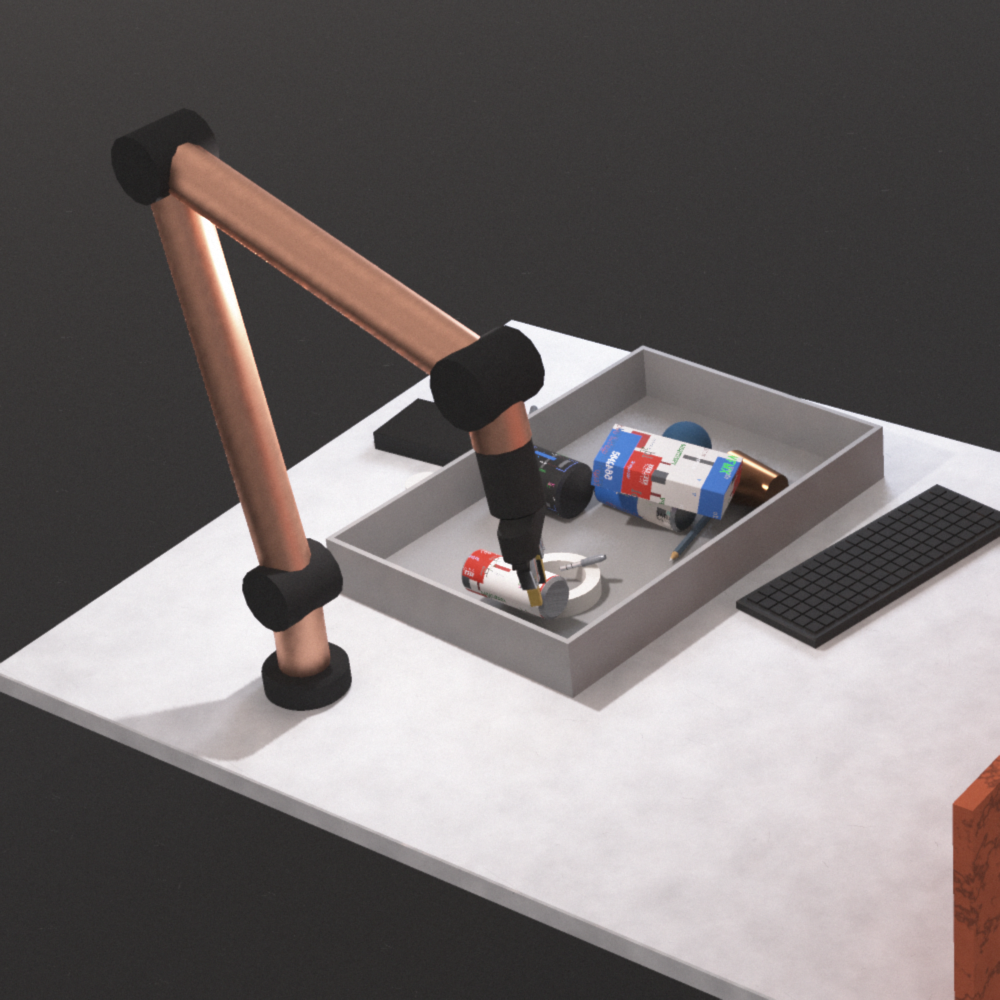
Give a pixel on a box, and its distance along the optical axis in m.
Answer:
(667, 471), 3.347 m

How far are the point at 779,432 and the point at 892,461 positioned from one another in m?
0.16

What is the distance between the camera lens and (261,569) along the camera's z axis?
3.09 m

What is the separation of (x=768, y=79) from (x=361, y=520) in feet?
10.28

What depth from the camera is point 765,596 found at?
10.646 feet

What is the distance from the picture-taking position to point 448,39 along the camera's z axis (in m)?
6.64

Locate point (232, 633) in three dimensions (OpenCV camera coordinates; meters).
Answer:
(-0.325, 0.162, 3.315)

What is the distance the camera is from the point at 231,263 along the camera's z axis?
18.568 feet

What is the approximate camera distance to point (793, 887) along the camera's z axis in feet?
9.20

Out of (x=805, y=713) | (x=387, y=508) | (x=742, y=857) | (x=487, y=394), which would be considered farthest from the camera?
(x=387, y=508)

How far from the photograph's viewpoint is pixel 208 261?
2950 mm

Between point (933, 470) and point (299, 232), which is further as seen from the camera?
point (933, 470)

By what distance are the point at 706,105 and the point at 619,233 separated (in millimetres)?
669

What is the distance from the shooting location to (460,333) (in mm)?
2718

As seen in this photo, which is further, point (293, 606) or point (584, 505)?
point (584, 505)

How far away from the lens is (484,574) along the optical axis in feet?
10.67

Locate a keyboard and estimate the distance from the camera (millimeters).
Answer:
(873, 566), 3279 millimeters

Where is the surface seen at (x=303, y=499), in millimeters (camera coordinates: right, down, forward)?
(-258, -1, 3577)

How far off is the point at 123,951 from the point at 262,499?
98.9cm
